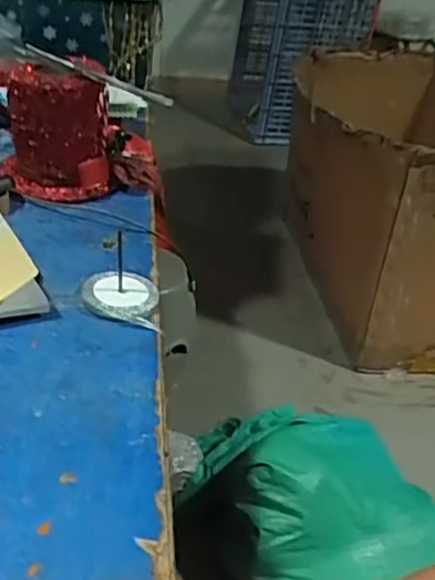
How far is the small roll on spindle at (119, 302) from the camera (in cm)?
71.4
